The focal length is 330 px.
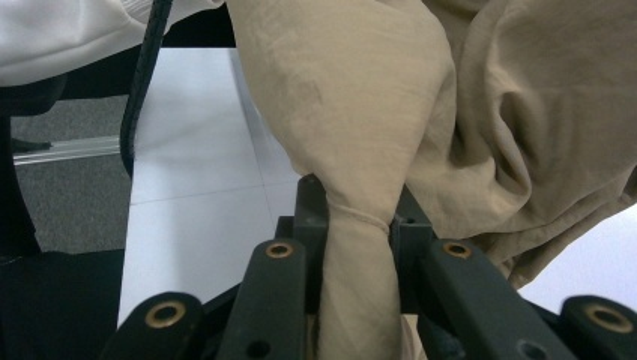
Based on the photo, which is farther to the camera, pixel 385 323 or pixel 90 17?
pixel 90 17

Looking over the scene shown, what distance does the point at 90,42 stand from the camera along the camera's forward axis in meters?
0.25

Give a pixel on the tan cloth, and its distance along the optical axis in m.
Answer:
(361, 150), 0.085 m

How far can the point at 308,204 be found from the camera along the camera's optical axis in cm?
8.7

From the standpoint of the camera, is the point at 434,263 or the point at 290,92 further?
the point at 290,92

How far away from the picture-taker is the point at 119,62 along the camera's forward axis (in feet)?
3.48

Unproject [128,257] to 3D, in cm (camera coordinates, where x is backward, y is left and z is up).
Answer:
(-23.0, 13.4, -5.5)

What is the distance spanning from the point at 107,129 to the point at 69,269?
1.10m

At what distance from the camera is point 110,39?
25.0 cm

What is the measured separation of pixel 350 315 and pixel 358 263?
1.1cm

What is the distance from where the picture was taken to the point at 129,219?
0.823ft

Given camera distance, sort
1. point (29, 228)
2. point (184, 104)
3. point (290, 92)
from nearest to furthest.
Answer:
point (290, 92), point (184, 104), point (29, 228)

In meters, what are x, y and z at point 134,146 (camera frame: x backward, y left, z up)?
(-0.301, 0.170, 0.031)

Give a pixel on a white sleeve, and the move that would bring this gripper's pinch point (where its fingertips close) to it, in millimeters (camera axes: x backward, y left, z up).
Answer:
[68,29], offset (-125, 191, 117)

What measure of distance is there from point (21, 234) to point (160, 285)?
317 mm

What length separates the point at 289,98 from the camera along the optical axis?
0.298 feet

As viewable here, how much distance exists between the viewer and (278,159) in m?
0.31

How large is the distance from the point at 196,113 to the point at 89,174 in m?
0.98

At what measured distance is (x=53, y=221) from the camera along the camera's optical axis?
0.96 metres
